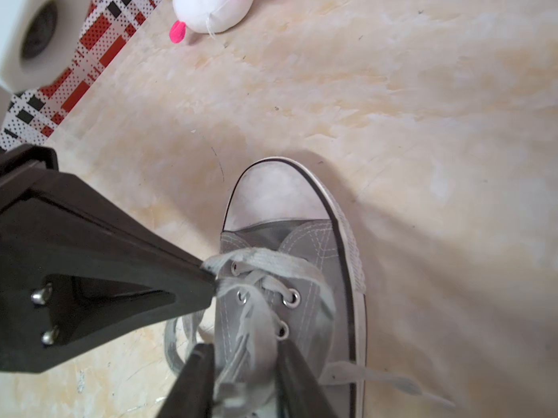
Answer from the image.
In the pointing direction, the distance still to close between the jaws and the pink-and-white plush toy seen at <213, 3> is 310 millimeters.
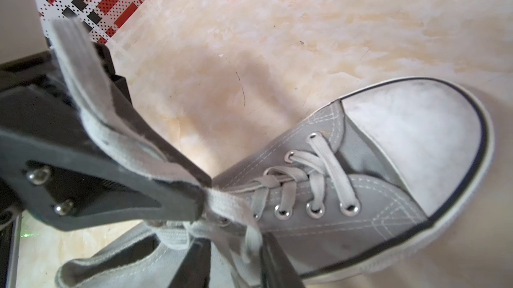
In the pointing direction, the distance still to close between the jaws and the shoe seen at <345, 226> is 8 millimeters.
